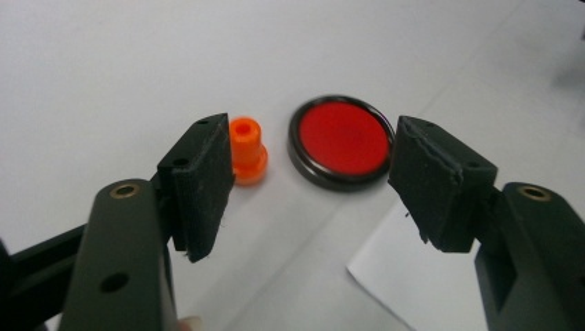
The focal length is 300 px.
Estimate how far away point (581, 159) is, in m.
0.214
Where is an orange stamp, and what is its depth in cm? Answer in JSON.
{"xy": [247, 149], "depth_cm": 15.1}
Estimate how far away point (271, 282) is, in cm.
14.0
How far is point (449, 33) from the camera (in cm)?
28.8
